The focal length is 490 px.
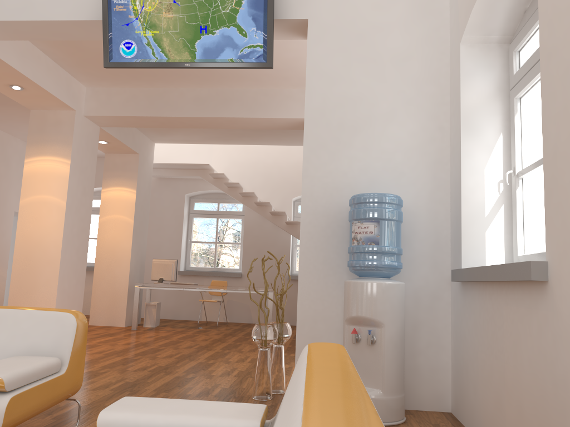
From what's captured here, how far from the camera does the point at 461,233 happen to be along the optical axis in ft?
11.0

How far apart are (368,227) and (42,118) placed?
16.9 ft

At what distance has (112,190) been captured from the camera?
28.4 ft

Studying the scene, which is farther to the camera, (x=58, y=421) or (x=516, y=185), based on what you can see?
(x=516, y=185)

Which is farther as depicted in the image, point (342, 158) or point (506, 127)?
point (342, 158)

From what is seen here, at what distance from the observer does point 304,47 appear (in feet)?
17.5

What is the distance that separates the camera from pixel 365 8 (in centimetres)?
397

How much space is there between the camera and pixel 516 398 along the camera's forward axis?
2313 millimetres

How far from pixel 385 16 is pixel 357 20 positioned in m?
0.23

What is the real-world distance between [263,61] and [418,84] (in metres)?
1.24

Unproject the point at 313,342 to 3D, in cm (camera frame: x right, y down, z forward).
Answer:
(21, 95, 364)

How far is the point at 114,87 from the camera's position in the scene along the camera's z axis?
6697 millimetres

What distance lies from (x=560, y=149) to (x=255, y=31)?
2.63 meters

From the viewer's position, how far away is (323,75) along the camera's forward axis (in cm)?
393

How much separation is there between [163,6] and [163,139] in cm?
538

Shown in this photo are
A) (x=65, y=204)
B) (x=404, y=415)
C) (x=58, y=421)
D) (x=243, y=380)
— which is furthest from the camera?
(x=65, y=204)

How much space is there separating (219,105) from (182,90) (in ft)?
1.83

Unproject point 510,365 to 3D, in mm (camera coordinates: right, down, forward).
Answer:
(1099, 739, 2403)

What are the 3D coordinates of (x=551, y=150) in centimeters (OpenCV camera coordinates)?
(109, -26, 203)

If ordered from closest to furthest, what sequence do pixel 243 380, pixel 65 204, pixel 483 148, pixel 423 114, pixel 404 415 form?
pixel 404 415 → pixel 483 148 → pixel 423 114 → pixel 243 380 → pixel 65 204

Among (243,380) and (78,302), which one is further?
(78,302)

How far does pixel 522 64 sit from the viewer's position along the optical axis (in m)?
3.38

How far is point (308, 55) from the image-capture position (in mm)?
3962
